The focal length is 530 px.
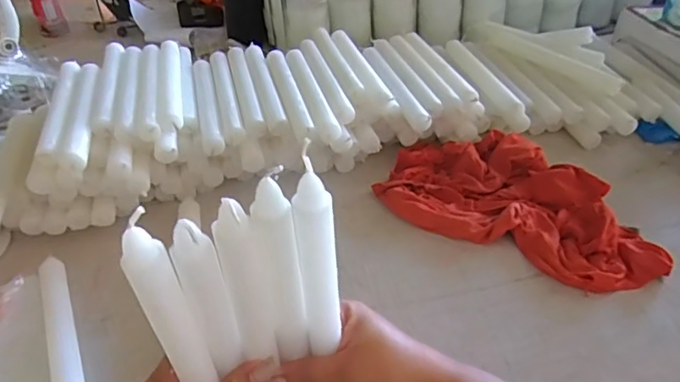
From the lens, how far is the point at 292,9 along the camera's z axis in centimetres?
78.9

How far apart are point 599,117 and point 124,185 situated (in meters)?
0.543

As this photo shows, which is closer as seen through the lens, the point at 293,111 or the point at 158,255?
the point at 158,255

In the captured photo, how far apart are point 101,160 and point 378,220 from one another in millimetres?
288

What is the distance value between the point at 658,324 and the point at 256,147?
1.316 ft

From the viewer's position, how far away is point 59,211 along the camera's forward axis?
0.550 meters

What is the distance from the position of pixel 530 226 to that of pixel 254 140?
0.288 metres

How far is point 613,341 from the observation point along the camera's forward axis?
1.424 feet

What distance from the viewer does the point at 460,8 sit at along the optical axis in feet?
2.774

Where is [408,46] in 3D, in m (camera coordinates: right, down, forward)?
(0.093, -0.198, 0.725)

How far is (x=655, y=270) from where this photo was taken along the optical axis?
18.55 inches

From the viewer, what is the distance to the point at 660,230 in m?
0.528

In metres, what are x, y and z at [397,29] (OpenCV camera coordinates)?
(0.092, -0.258, 0.847)

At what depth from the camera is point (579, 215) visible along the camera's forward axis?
1.683 ft

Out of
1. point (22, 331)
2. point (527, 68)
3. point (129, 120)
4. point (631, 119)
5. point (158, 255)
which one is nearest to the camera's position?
point (158, 255)

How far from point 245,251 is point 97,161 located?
12.32 inches

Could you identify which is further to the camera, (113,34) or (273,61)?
(113,34)

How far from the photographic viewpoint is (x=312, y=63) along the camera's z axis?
25.54 inches

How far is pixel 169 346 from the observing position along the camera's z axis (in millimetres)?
301

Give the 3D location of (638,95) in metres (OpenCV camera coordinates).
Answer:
(0.369, -0.118, 0.657)

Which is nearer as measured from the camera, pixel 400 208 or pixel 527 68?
pixel 400 208

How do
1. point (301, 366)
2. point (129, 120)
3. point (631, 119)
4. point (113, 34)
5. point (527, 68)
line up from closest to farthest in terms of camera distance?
1. point (301, 366)
2. point (129, 120)
3. point (631, 119)
4. point (527, 68)
5. point (113, 34)

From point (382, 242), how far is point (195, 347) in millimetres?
272
